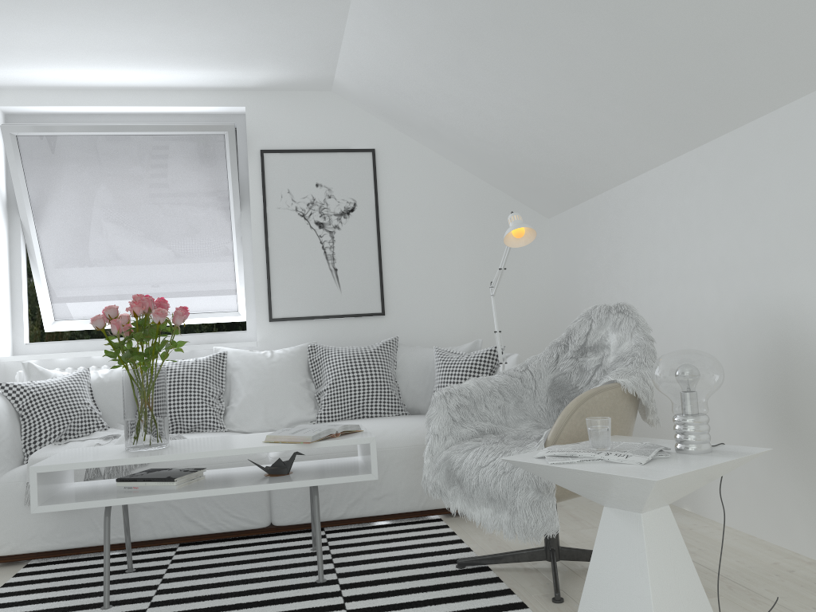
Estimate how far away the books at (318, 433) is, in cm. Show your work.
Edge pixels: (268, 434), (360, 431)
Physical size: about 36.2 cm
Apparent size = sqrt((360 - 268)^2 + (434 - 431)^2) = 92 px
Focal length: about 710 px
Distance from the camera = focal length * physical size / apparent size = 710 * 36.2 / 92 = 279.4 cm
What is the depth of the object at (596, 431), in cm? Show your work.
Edge pixels: (597, 416), (597, 450)
Physical size: about 9.3 cm
Apparent size = 450 - 416 = 34 px
Distance from the camera = focal length * physical size / apparent size = 710 * 9.3 / 34 = 194.2 cm
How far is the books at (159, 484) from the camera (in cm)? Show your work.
Edge pixels: (115, 486), (203, 477)
Physical size: about 33.8 cm
Apparent size = sqrt((203 - 115)^2 + (486 - 477)^2) = 88 px
Distance from the camera = focal length * physical size / apparent size = 710 * 33.8 / 88 = 272.7 cm
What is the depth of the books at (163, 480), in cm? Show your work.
Edge pixels: (116, 480), (202, 477)
Physical size: about 33.1 cm
Apparent size = sqrt((202 - 116)^2 + (480 - 477)^2) = 86 px
Distance from the camera = focal length * physical size / apparent size = 710 * 33.1 / 86 = 273.3 cm
